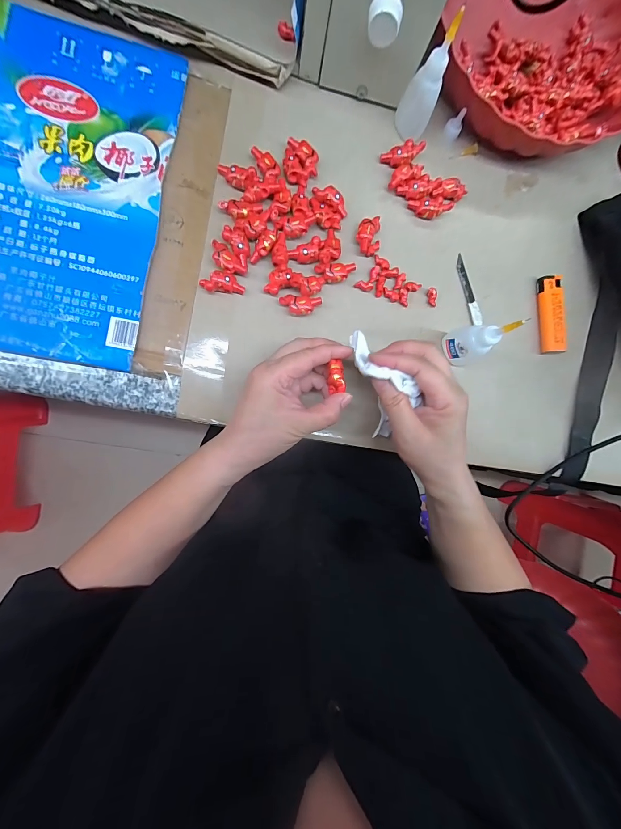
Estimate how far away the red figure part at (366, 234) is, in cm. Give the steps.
Opposite edges: (368, 217), (366, 257)
Physical size ≈ 3.9 cm
Size in the image = √((368 - 366)² + (257 - 217)²) = 40 px
Focal length ≈ 310 px
Depth = focal length · physical size / size in the image = 310 · 3.9 / 40 = 30.2 cm
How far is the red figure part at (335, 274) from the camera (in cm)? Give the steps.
Opposite edges: (313, 270), (356, 266)
Physical size ≈ 4.1 cm
Size in the image = √((356 - 313)² + (270 - 266)²) = 43 px
Depth = focal length · physical size / size in the image = 310 · 4.1 / 43 = 29.6 cm
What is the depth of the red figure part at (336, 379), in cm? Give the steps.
Opposite edges: (332, 358), (338, 393)
Physical size ≈ 2.9 cm
Size in the image = √((338 - 332)² + (393 - 358)²) = 36 px
Depth = focal length · physical size / size in the image = 310 · 2.9 / 36 = 25.0 cm
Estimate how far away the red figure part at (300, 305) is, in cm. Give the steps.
Opposite edges: (279, 301), (321, 304)
Physical size ≈ 4.0 cm
Size in the image = √((321 - 279)² + (304 - 301)²) = 42 px
Depth = focal length · physical size / size in the image = 310 · 4.0 / 42 = 29.5 cm
